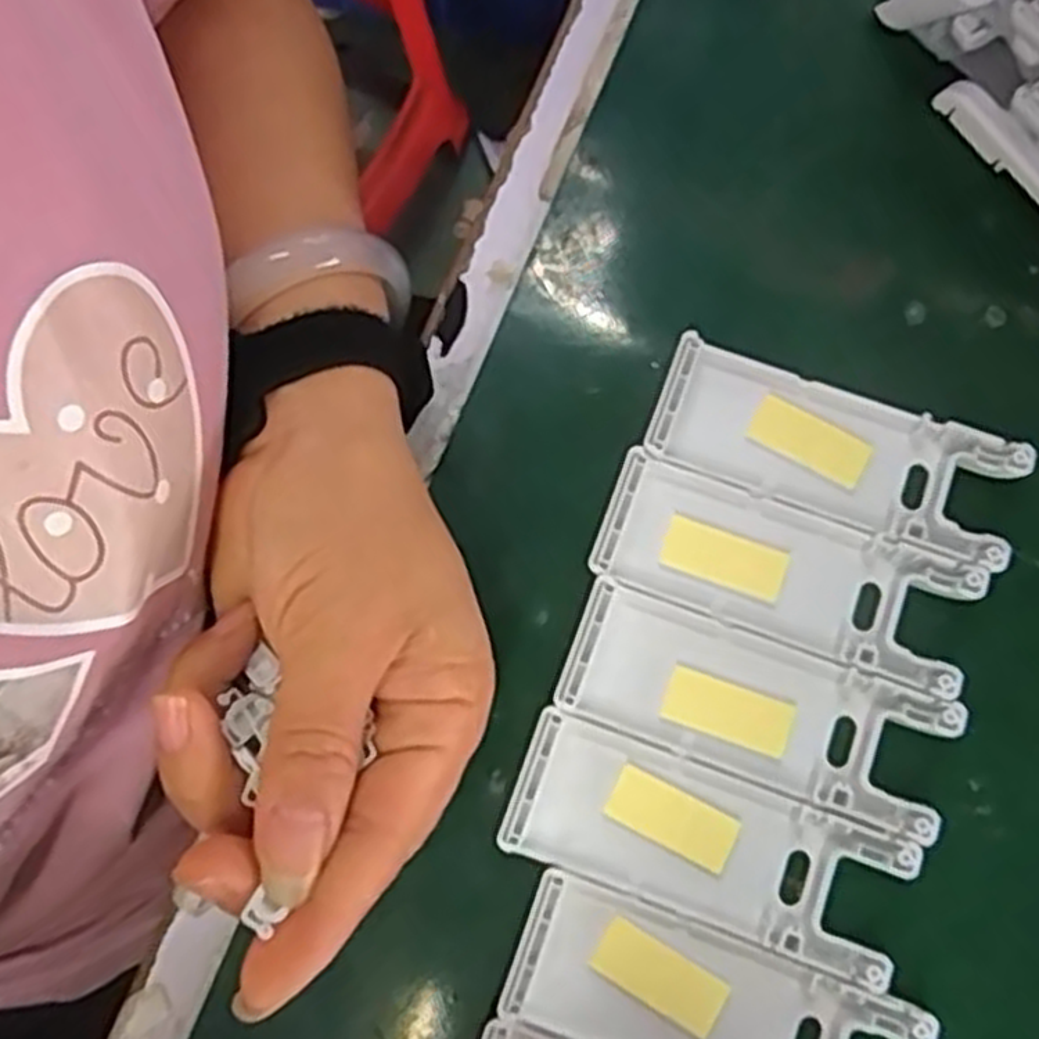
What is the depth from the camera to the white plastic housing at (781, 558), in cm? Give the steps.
Edges: (594, 545), (964, 680)
Actual size across the line of sight ≈ 11.2 cm
Size in the image = sqrt((964 - 594)^2 + (680 - 545)^2) = 394 px
Focal length ≈ 1000 px
Depth = focal length * actual size / size in the image = 1000 * 11.2 / 394 = 28.4 cm
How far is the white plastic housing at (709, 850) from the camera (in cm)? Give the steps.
Edges: (500, 821), (892, 970)
Actual size across the line of sight ≈ 11.2 cm
Size in the image = sqrt((892 - 500)^2 + (970 - 821)^2) = 419 px
Depth = focal length * actual size / size in the image = 1000 * 11.2 / 419 = 26.7 cm
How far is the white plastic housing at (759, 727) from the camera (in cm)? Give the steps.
Edges: (558, 682), (940, 819)
Actual size across the line of sight ≈ 11.1 cm
Size in the image = sqrt((940 - 558)^2 + (819 - 682)^2) = 406 px
Depth = focal length * actual size / size in the image = 1000 * 11.1 / 406 = 27.3 cm
